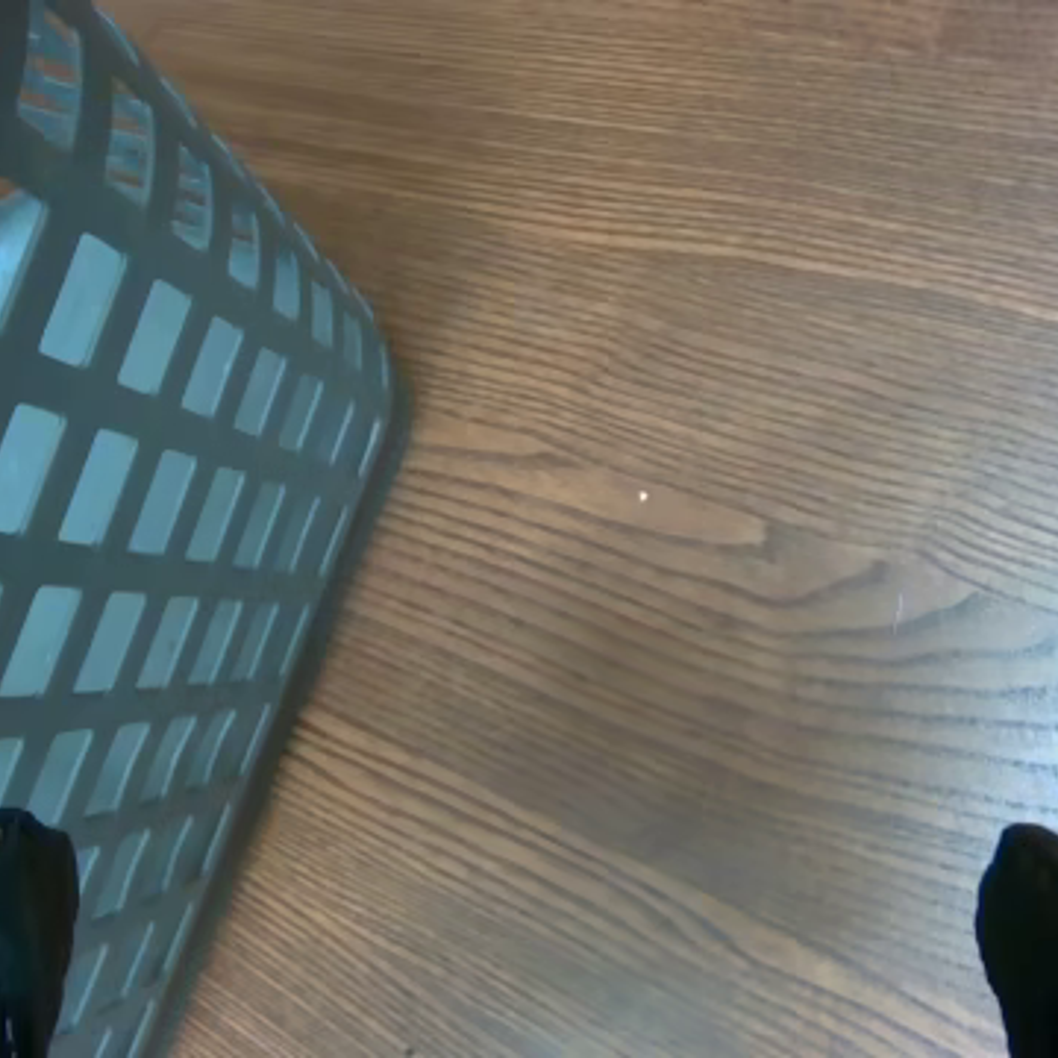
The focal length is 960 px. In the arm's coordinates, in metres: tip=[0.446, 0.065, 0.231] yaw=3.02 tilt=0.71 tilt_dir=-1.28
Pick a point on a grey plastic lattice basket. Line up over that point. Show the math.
Grey plastic lattice basket: at (19, 442)
Where the gripper would land: (741, 756)
Error right in the image ≈ -0.118 m
Error up in the image ≈ 0.065 m
Image right, in the arm's axes = (cos(yaw), sin(yaw)) = (cos(3.02), sin(3.02)) = (-0.993, 0.121)
Image up, in the arm's axes = (-sin(yaw), cos(yaw)) = (-0.121, -0.993)
Move = error right × image right + error up × image up = -0.118 × (-0.993, 0.121) + 0.065 × (-0.121, -0.993) = (0.109, -0.079) m
New position = tip + move = (0.446, 0.065) + (0.109, -0.079) = (0.555, -0.014) m
Distance to move = √(0.109² + (-0.079)²) = 0.135 m
Lined up to begin with (within 0.02 m)? 0.135 ≥ 0.02, so no
